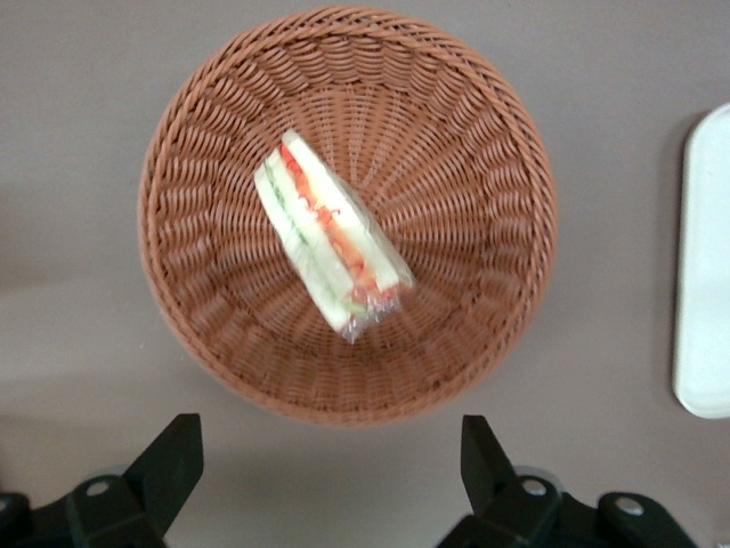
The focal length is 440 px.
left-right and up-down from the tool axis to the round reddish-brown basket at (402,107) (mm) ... 38 right, then 150 up
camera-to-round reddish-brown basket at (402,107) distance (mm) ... 327
